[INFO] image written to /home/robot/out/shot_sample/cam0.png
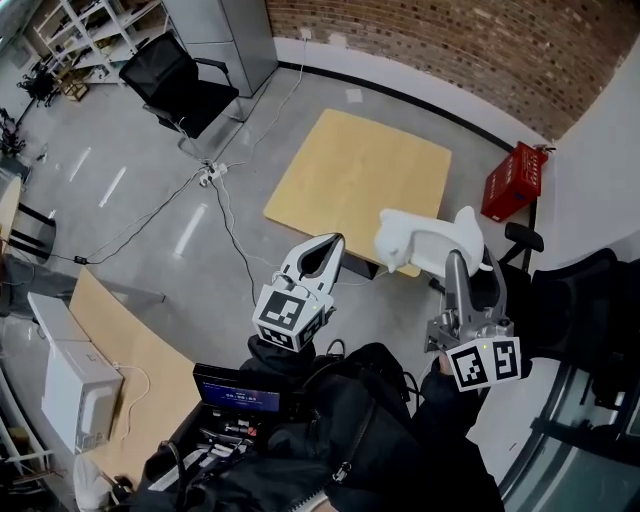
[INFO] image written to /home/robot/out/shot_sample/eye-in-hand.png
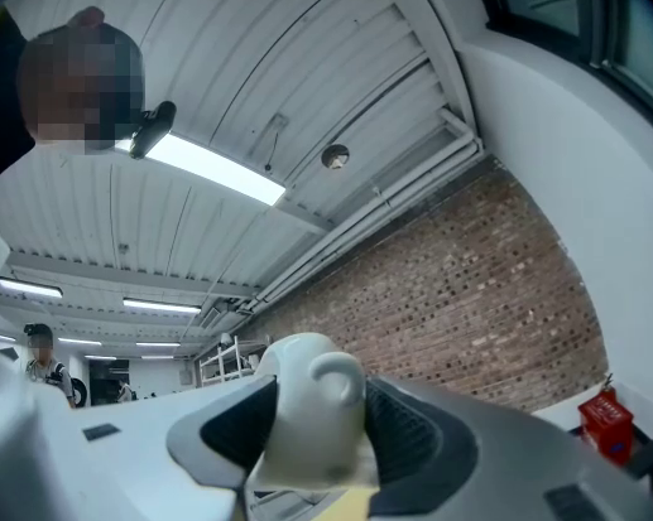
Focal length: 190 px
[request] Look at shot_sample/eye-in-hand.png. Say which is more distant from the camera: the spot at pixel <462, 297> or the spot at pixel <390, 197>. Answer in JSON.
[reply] {"result": "spot at pixel <390, 197>"}
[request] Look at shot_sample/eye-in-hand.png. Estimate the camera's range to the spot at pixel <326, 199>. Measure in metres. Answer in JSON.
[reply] {"result_m": 2.02}
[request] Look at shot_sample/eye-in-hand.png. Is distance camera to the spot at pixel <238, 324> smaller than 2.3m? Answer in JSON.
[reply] {"result": false}
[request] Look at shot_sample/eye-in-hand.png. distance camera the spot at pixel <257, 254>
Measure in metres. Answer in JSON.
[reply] {"result_m": 2.47}
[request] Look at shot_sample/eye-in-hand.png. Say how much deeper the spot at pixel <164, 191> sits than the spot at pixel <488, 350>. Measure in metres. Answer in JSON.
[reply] {"result_m": 0.17}
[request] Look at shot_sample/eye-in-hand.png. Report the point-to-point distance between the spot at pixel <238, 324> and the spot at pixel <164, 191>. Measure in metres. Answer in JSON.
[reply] {"result_m": 3.27}
